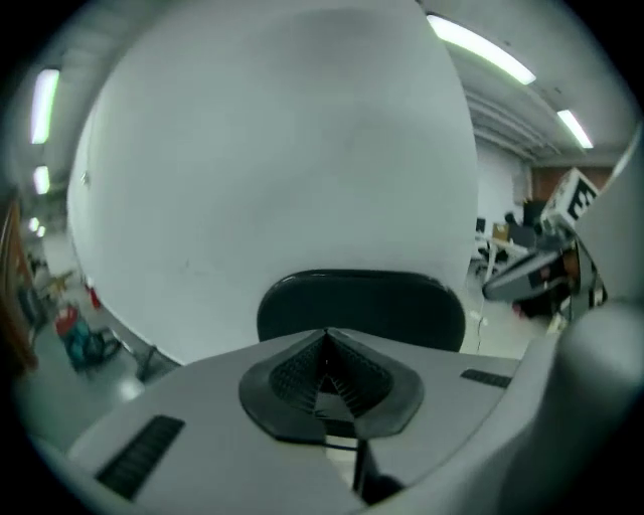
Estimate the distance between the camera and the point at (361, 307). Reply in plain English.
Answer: Approximately 251 mm.
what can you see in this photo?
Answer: there's a big white board or wall, a black rounded panel like a chair back, a gripper, ceiling lights, a black and white marker, and some clutter on the floor and desks in the background.
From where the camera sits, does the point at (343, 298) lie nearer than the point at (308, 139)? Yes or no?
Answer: No.
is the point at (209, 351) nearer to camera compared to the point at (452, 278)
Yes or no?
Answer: No.
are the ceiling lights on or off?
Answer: they're on
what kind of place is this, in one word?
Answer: indoors
